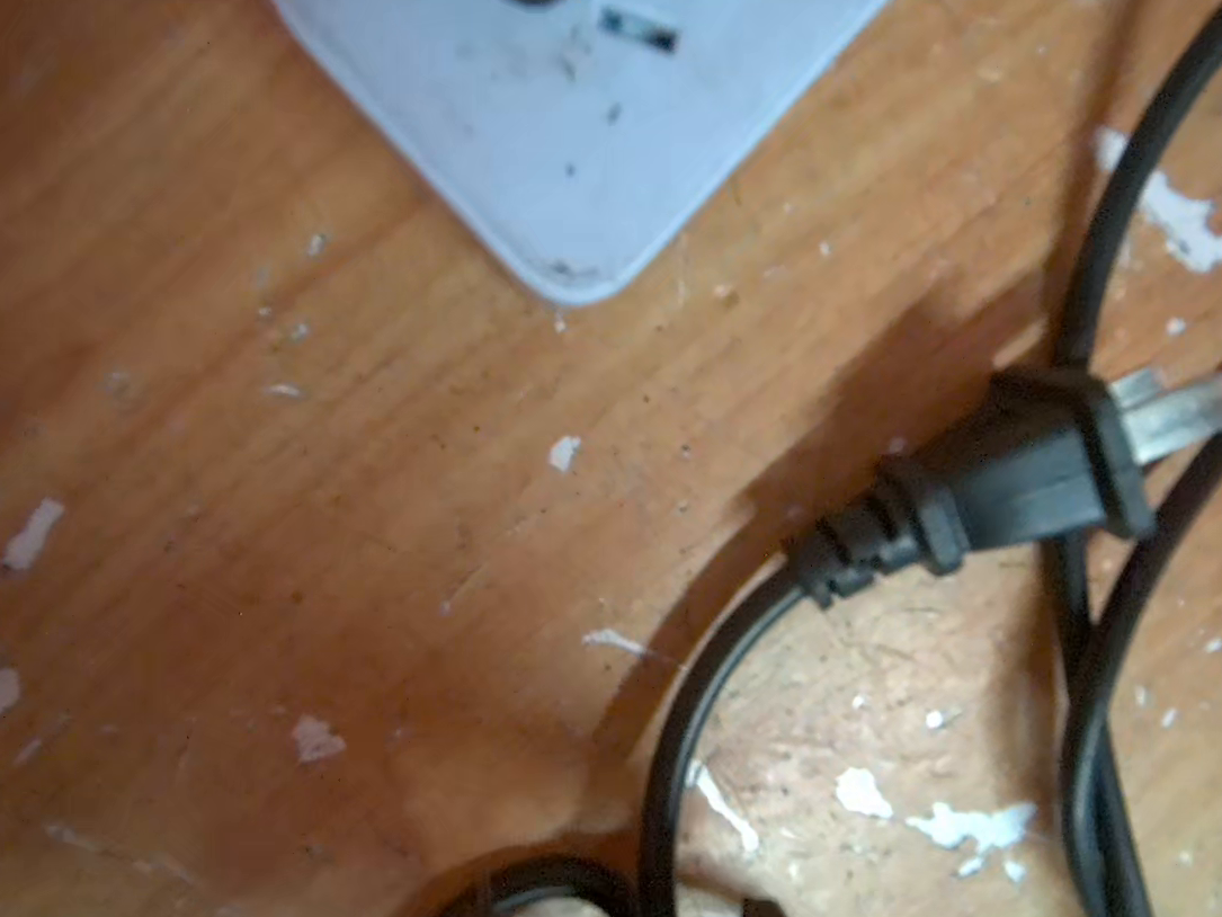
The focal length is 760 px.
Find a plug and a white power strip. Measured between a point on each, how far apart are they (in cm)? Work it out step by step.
Plug: pixel (1038, 471), depth ≈ 9.5 cm
White power strip: pixel (580, 115), depth ≈ 9.5 cm
Offset across the image ≈ 7.1 cm
Depth offset = 9.5 - 9.5 = 0.0 cm
Straight-line distance = √(offset across the image² + depth offset²) = √(7.1² + 0.0²) = 7.1 cm
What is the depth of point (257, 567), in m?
0.099
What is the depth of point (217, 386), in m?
0.095
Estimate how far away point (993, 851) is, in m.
0.118
